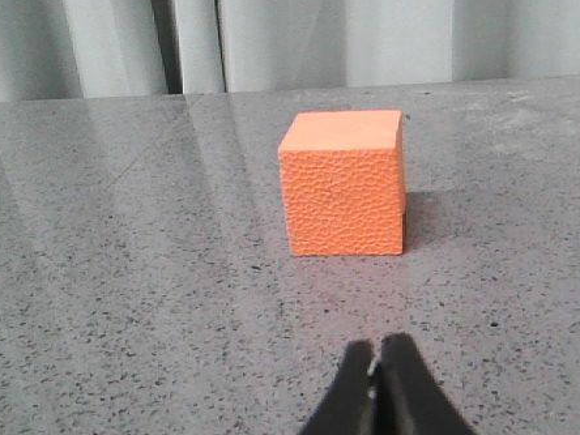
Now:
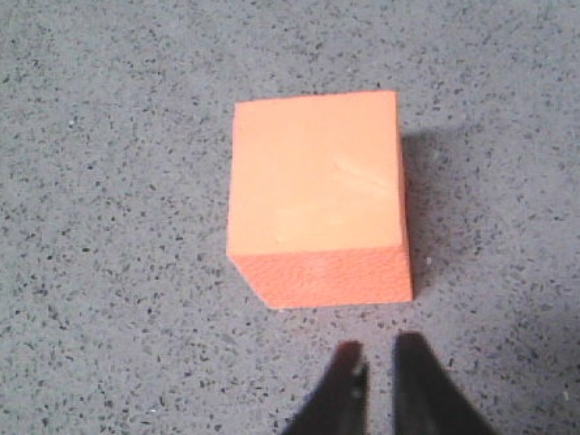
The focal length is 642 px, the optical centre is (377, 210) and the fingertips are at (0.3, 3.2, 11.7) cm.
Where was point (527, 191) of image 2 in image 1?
[495, 214]
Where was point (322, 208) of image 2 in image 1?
[345, 137]
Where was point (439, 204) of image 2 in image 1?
[429, 218]
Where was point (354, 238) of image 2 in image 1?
[364, 145]
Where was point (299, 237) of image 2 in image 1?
[328, 144]
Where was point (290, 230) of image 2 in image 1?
[323, 143]
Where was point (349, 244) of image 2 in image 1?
[360, 147]
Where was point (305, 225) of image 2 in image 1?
[333, 141]
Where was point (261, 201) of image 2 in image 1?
[306, 135]
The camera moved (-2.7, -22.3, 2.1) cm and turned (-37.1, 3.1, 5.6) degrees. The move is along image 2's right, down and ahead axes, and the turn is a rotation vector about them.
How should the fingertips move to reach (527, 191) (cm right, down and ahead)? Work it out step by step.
Match in image 1: (495, 214)
Lens distortion: small
Without the rotation = (495, 214) rotated by (37.1, -3.1, -5.6) degrees = (459, -281)
Parallax in y = -281 − 191 = -472 px
Pixels from centre = -281 − 210 = -491 px
Depth = (focal length × move down − pixels from centre × move ahead) ÷ parallax = (642 × (-22.3) − (-491) × 2.1) ÷ (-472) = (-14316.6 − (-1031.1)) ÷ (-472) = -13285.5 ÷ (-472) = 28.1 cm
Right of the camera = (x − centre x) × depth ÷ focal length = (527 − 377) × 28.1 ÷ 642 = 6.6 cm
Down from the camera = (y − centre y) × depth ÷ focal length = (191 − 210) × 28.1 ÷ 642 = -0.8 cm
From the fingertips = (right, down, depth) − fingertips = (6.6, -0.8, 28.1) − (0.3, 3.2, 11.7) = (6.3, -4.0, 16.4) cm
Between the fingers? no
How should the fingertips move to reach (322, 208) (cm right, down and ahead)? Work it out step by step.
Match in image 1: (345, 137)
Lens distortion: small
Without the rotation = (345, 137) rotated by (37.1, -3.1, -5.6) degrees = (254, -394)
Parallax in y = -394 − 208 = -602 px
Pixels from centre = -394 − 210 = -604 px
Depth = (focal length × move down − pixels from centre × move ahead) ÷ parallax = (642 × (-22.3) − (-604) × 2.1) ÷ (-602) = (-14316.6 − (-1268.4)) ÷ (-602) = -13048.2 ÷ (-602) = 21.7 cm
Right of the camera = (x − centre x) × depth ÷ focal length = (322 − 377) × 21.7 ÷ 642 = -1.9 cm
Down from the camera = (y − centre y) × depth ÷ focal length = (208 − 210) × 21.7 ÷ 642 = -0.1 cm
From the fingertips = (right, down, depth) − fingertips = (-1.9, -0.1, 21.7) − (0.3, 3.2, 11.7) = (-2.2, -3.3, 10.0) cm
Between the fingers? no
